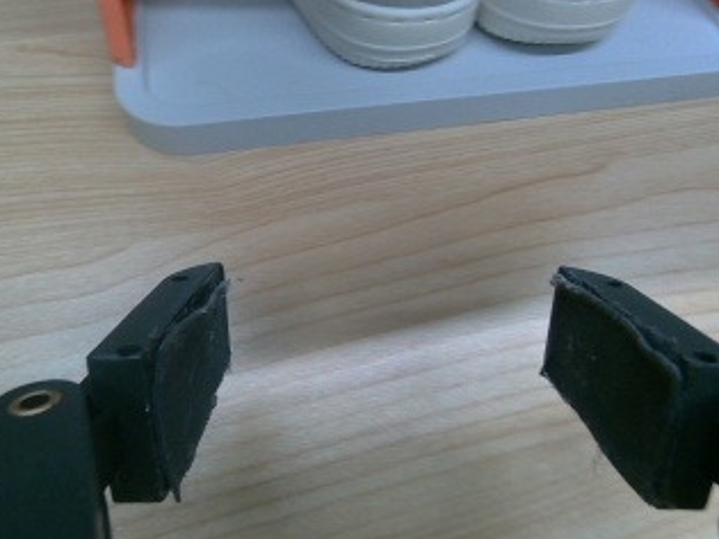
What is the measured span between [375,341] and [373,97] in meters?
0.083

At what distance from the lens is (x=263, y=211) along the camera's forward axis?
0.150 meters

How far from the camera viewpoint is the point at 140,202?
0.482 ft

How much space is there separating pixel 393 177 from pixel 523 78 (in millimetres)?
61

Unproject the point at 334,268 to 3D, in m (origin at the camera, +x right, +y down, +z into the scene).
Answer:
(-0.007, 0.000, 0.143)

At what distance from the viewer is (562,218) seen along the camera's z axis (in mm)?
159

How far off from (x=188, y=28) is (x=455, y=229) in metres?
0.120

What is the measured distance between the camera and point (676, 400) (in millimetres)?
69

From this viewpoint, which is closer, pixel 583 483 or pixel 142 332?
pixel 142 332

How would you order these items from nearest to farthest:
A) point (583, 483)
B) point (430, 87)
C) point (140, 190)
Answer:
point (583, 483) < point (140, 190) < point (430, 87)

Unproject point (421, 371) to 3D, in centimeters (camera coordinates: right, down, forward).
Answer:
(1.6, 2.6, 13.0)

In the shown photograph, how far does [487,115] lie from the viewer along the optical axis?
6.89 inches

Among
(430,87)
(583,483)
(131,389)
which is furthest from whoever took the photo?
(430,87)

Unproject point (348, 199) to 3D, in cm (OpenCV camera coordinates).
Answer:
(-0.4, -2.2, 15.5)

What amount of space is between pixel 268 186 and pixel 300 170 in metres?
0.012

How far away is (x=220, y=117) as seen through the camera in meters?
0.152

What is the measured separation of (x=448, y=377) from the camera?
5.09 inches

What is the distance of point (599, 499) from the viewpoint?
4.66 inches

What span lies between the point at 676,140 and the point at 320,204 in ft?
0.438

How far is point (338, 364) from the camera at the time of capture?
0.129 m

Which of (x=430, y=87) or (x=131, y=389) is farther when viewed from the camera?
(x=430, y=87)

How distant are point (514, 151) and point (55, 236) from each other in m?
0.148

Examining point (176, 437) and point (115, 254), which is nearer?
point (176, 437)
